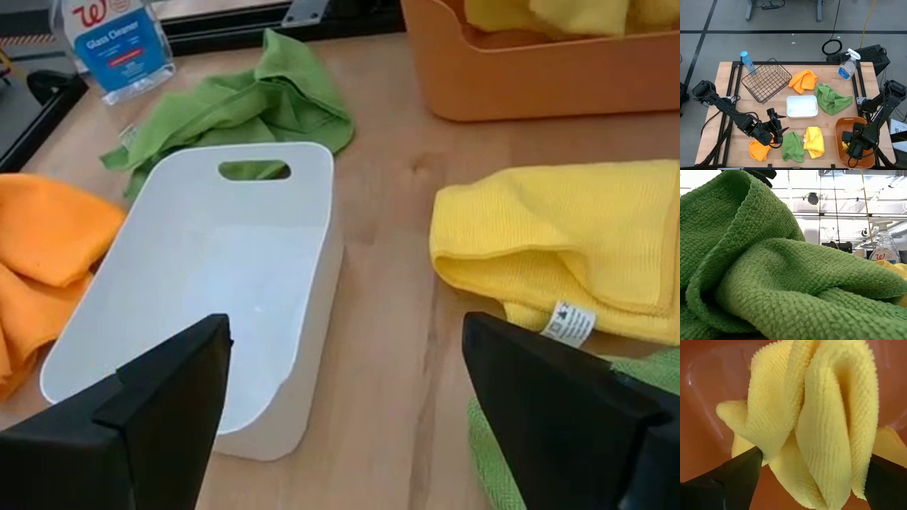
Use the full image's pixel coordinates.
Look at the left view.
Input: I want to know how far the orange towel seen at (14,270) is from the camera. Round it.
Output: I'd say 14 inches.
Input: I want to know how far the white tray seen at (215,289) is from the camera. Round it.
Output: I'd say 14 inches.
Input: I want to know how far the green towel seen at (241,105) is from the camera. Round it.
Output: I'd say 16 inches.
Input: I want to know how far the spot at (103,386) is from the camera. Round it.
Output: I'd say 3 inches.
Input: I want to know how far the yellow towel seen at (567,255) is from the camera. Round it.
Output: I'd say 11 inches.
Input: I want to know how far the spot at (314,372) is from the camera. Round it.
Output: I'd say 11 inches.
